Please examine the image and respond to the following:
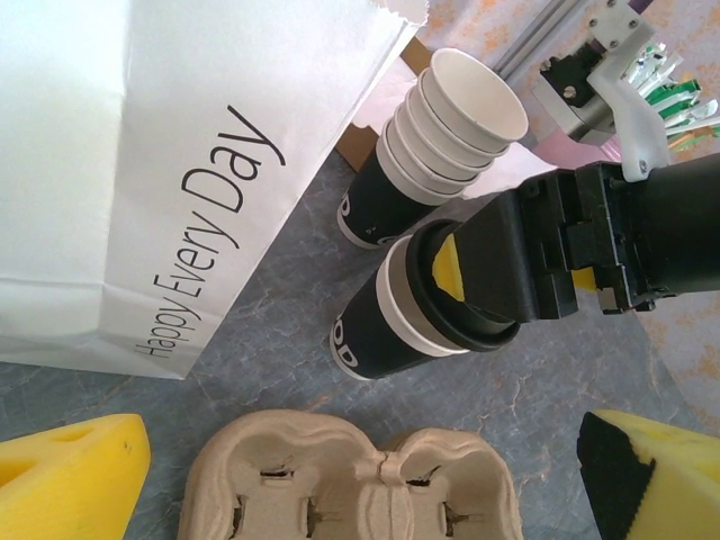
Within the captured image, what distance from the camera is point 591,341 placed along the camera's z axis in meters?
0.554

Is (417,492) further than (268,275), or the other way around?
(268,275)

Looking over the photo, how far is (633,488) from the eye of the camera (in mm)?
75

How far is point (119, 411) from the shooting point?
0.883ft

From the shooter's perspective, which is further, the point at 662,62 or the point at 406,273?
the point at 662,62

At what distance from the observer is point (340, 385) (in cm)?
35.2

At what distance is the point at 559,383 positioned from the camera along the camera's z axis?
0.485m

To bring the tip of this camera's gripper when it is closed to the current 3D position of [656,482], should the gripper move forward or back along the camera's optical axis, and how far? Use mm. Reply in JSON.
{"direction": "back", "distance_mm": 24}

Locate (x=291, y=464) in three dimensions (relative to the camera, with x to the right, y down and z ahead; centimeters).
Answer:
(-3.8, 11.7, 26.7)

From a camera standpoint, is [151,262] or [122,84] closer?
[122,84]

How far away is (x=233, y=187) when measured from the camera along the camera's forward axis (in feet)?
0.455

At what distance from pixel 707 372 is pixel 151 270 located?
0.760 m

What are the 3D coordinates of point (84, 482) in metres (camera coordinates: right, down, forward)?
(-0.047, 0.037, 0.076)

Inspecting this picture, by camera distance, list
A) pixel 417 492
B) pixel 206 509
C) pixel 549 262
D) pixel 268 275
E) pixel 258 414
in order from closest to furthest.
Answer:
pixel 549 262, pixel 206 509, pixel 258 414, pixel 417 492, pixel 268 275

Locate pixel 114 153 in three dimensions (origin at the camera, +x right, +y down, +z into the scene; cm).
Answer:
(-7.2, -3.5, 13.2)

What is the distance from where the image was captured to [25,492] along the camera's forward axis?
0.209 ft

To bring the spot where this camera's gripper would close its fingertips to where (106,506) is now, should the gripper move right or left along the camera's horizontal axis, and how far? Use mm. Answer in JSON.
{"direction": "left", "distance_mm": 47}

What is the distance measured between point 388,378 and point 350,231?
5.57 inches

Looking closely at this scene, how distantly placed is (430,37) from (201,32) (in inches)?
30.05

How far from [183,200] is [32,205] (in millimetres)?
50

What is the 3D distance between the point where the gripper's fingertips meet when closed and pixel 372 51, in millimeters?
85

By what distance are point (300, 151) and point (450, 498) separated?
0.959ft

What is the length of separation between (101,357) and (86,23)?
20.5cm

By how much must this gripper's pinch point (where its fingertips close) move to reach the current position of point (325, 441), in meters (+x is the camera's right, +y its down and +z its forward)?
(-0.018, 0.064, 0.163)

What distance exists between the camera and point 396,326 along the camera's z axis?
0.907ft

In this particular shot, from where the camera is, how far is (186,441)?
279mm

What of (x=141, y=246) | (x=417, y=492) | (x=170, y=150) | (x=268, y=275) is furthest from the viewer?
(x=268, y=275)
